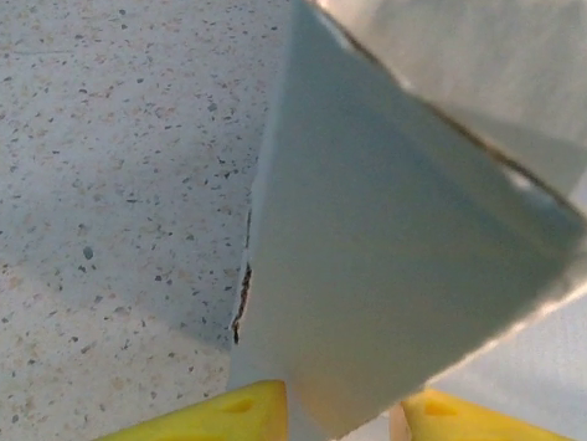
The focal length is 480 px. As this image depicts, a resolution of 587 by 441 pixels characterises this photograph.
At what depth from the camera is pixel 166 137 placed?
0.716 feet

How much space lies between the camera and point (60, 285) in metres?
0.182

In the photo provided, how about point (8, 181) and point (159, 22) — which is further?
point (159, 22)

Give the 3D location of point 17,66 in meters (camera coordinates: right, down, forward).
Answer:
(-0.131, -0.073, 0.240)

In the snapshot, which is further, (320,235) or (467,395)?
(467,395)

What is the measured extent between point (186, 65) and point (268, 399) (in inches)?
7.81

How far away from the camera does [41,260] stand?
187 mm

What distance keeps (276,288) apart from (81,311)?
0.412 feet

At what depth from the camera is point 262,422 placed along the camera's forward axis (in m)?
0.073

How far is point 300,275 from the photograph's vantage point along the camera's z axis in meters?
0.069

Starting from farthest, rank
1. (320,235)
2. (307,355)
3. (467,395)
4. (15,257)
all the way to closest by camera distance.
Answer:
(15,257), (467,395), (307,355), (320,235)

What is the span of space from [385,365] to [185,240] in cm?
13.6

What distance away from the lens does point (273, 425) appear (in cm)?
8.0

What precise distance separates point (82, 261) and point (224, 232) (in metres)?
0.053

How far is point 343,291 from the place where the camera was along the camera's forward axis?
0.064m

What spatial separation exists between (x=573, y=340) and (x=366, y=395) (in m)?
0.131

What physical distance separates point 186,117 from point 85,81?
0.054 metres

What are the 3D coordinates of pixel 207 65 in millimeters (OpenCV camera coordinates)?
(-42, -76, 242)

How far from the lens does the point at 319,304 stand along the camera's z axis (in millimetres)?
70

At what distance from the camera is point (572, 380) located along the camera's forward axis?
6.35 inches

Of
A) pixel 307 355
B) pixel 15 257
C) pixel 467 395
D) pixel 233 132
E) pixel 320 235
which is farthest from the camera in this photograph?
pixel 233 132

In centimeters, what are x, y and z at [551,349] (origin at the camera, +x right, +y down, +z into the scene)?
(9.4, 4.7, 16.7)

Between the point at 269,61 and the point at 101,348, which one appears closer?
the point at 101,348
